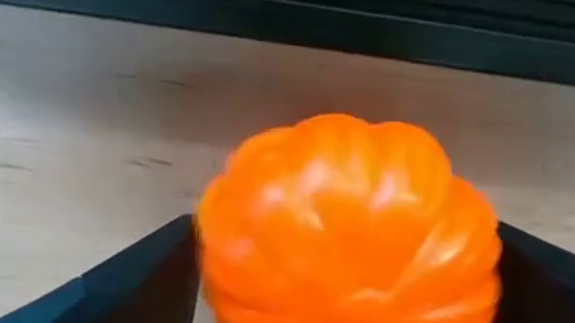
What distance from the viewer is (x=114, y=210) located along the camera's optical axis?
0.360 feet

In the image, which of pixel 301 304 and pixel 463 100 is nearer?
pixel 301 304

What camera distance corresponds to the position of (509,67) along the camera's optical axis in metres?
0.101

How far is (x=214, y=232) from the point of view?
80 mm

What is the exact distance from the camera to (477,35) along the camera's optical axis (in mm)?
99

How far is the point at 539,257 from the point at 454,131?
3.3 centimetres

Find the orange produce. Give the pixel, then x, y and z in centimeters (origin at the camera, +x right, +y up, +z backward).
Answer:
[345, 254], at (0.9, -1.4, -7.6)

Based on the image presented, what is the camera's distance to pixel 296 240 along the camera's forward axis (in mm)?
76

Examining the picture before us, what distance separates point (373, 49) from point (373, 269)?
0.150ft

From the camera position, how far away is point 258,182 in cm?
7.8

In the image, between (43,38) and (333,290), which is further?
(43,38)

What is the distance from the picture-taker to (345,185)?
2.97 inches

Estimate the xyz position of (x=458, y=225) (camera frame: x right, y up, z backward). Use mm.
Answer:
(27, -10, -79)

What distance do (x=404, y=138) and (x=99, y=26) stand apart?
0.211ft

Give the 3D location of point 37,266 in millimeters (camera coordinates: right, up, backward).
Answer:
(-58, -24, -113)

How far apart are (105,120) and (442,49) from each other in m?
0.072

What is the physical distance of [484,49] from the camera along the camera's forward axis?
10.0cm
